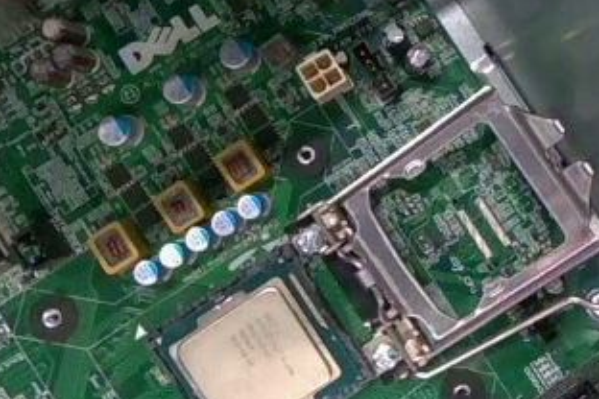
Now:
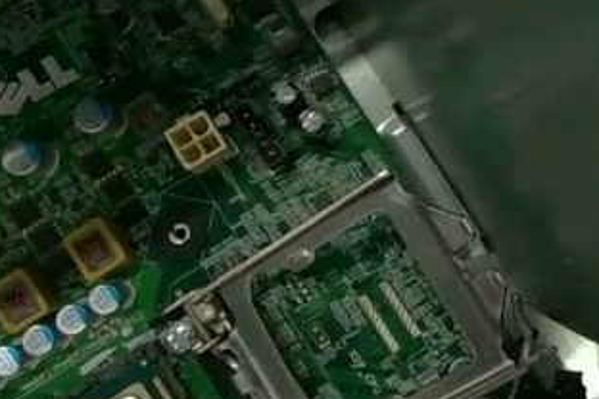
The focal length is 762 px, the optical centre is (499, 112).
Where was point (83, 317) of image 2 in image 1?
[232, 221]
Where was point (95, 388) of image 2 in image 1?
[241, 281]
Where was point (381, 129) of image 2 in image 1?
[474, 67]
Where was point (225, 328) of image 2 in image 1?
[347, 234]
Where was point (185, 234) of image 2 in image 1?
[310, 156]
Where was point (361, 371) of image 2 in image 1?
[460, 273]
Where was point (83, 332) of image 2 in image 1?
[231, 235]
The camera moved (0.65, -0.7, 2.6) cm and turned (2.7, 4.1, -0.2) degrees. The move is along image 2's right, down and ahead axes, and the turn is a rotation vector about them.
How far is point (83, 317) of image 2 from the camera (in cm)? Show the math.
Match in image 1: (232, 221)
Lens distortion: small
With the camera's turn undone = (232, 221) rotated by (-2.7, -4.1, 0.2) degrees = (166, 261)
Disparity in x = 166 − 83 = 83 px
Pixels from centre = 166 − 499 = -333 px
Depth = (focal length × move right − pixels from centre × move ahead) ÷ disparity = (762 × 0.65 − (-333) × 2.6) ÷ 83 = (495.3 − (-865.8)) ÷ 83 = 1361.1 ÷ 83 = 16.4 cm
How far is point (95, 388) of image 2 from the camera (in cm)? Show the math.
Match in image 1: (241, 281)
Lens distortion: too large to triangulate
Estimated depth ≈ 16.1 cm
